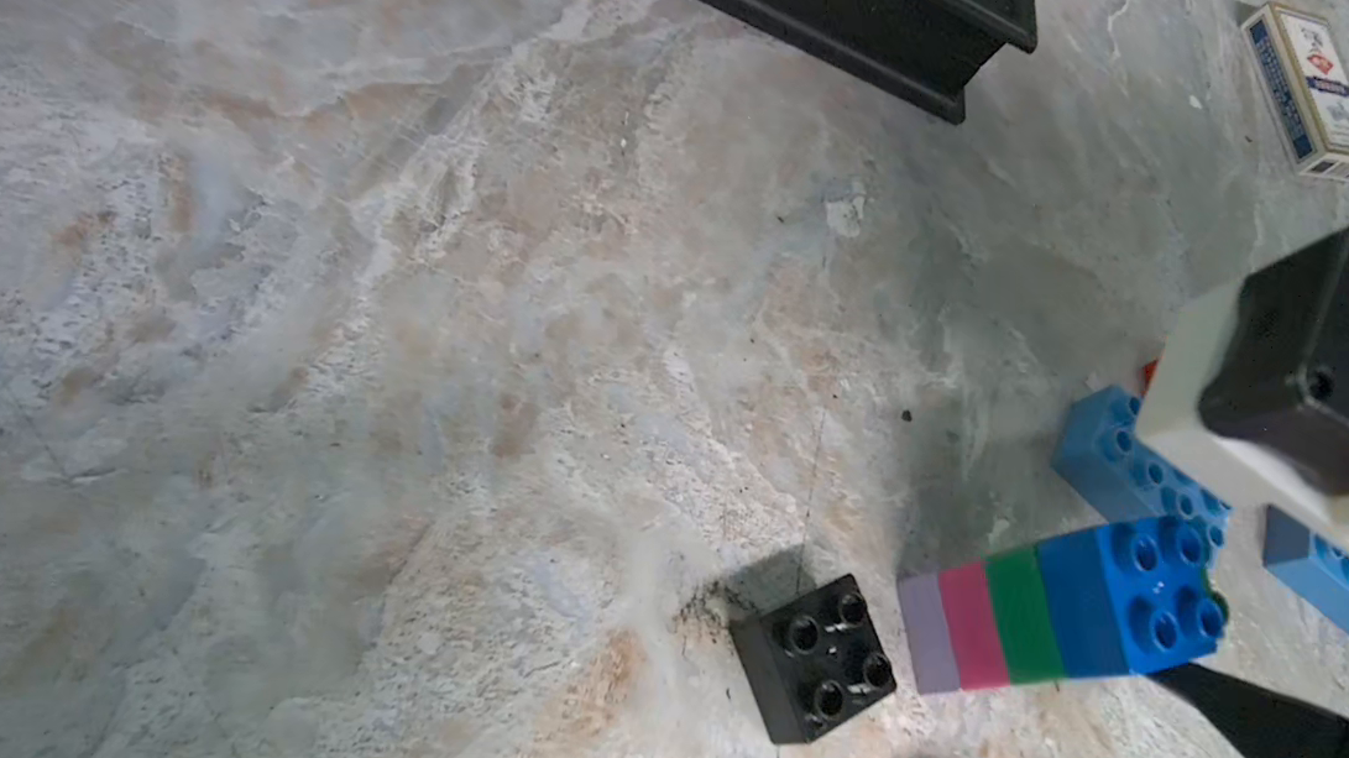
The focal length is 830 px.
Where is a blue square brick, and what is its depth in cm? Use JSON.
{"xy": [1133, 608], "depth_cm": 19.5}
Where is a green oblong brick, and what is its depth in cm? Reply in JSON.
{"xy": [1018, 587], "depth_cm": 21.5}
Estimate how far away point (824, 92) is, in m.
0.30
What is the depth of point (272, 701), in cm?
17.4
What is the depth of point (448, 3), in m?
0.24
